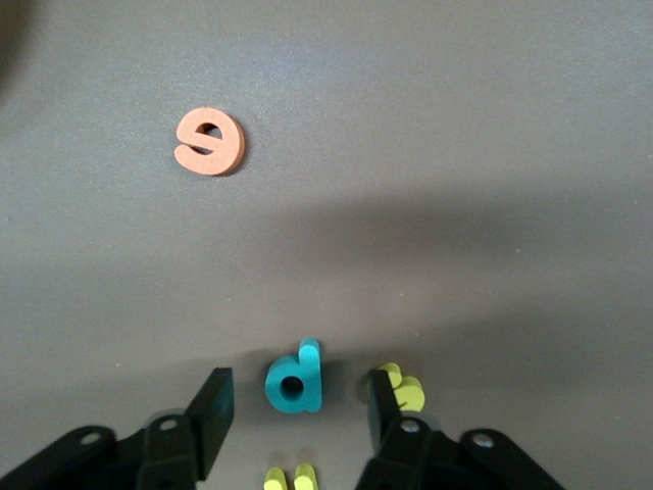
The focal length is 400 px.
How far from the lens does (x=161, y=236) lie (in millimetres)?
168

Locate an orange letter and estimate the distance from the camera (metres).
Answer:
[208,141], 0.152 metres

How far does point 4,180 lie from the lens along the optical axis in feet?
0.544

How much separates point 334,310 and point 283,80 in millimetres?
97

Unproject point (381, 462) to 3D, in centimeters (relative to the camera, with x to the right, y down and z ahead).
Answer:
(1.2, 5.1, 9.3)

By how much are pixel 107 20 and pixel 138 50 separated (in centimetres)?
1.6

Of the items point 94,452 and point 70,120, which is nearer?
point 94,452

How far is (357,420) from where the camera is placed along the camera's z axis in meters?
0.181

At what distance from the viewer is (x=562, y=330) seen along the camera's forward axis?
17.0 cm

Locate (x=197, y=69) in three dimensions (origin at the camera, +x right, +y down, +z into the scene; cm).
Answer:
(-5.2, -7.0, 15.6)

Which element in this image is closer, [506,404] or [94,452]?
[94,452]

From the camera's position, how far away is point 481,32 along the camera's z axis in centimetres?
15.0

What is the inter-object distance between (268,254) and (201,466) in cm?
8.1

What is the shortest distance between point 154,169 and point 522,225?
0.507ft

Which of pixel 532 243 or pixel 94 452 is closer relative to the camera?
pixel 94 452

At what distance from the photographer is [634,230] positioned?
0.528 feet

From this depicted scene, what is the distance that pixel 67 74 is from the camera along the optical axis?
0.158m

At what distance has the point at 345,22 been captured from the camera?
151 millimetres
